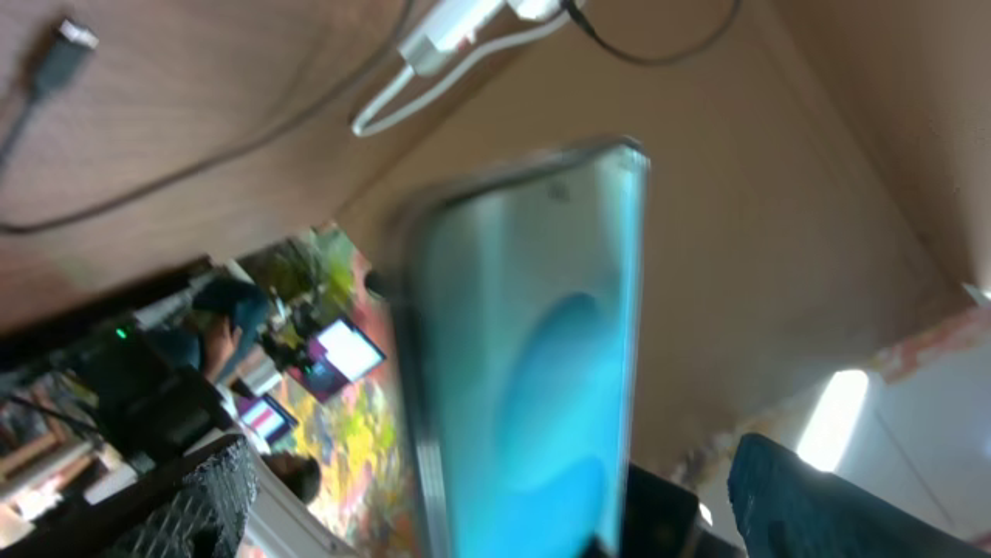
Describe the move, relative to the hand, that would put the fingertips at the phone at 514,268. Roughly is fine.
Answer:
right by 0cm; up by 3cm; forward by 1cm
